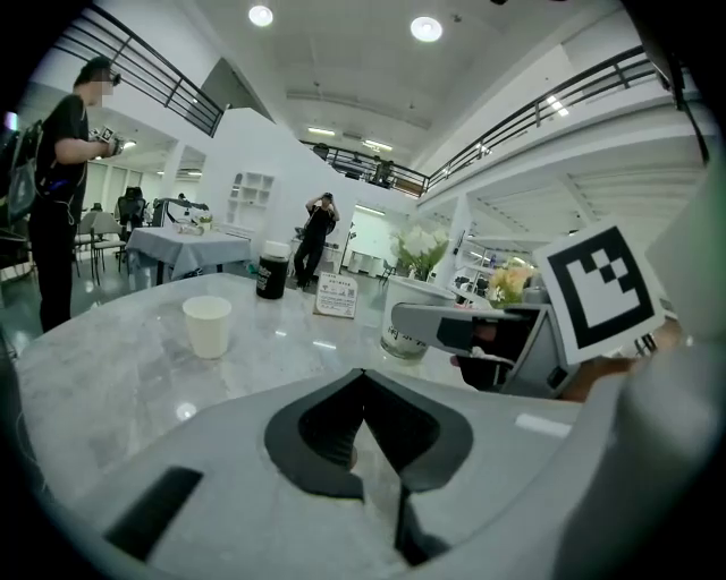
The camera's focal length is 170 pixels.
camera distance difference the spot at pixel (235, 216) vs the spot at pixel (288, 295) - 93in
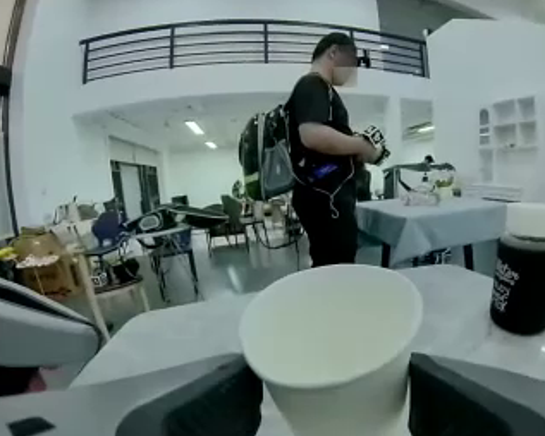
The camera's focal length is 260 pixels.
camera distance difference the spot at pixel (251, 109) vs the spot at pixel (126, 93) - 30in
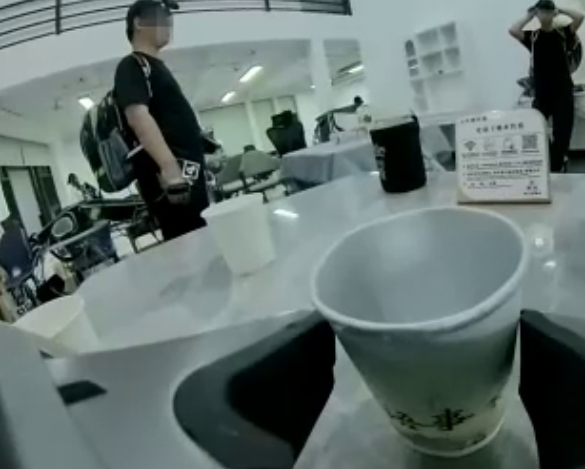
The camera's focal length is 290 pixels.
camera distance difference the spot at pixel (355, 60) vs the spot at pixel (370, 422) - 183in
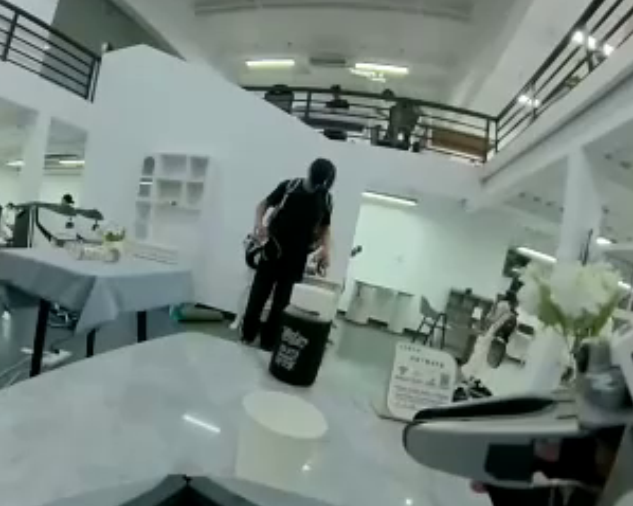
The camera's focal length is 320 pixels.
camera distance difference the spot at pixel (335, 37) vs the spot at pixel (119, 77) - 93in
